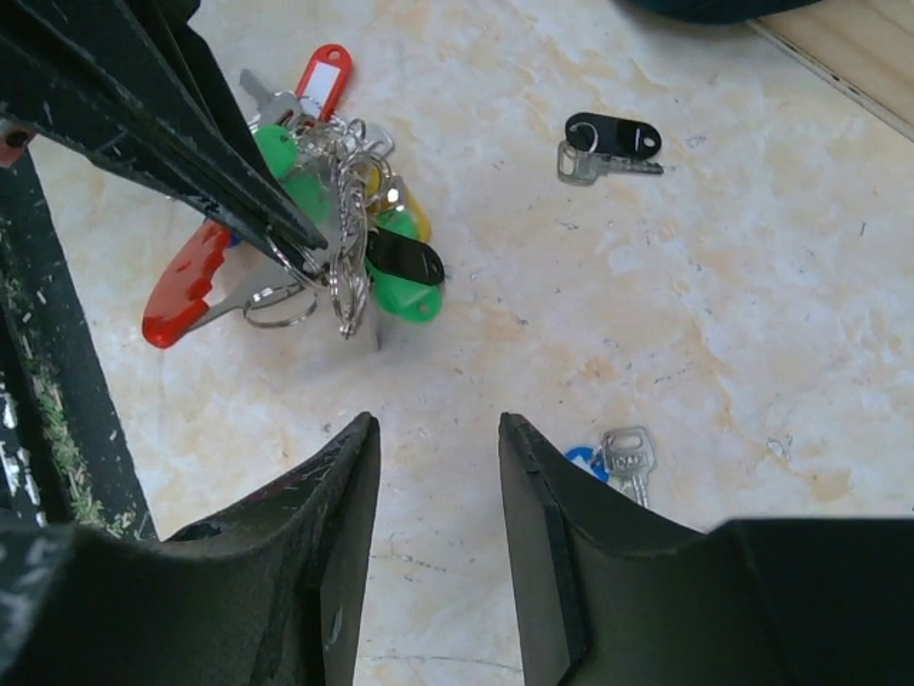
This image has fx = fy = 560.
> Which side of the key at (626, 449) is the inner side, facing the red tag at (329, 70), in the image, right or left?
left
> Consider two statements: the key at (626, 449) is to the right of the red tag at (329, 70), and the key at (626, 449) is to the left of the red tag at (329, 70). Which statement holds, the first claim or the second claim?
the first claim
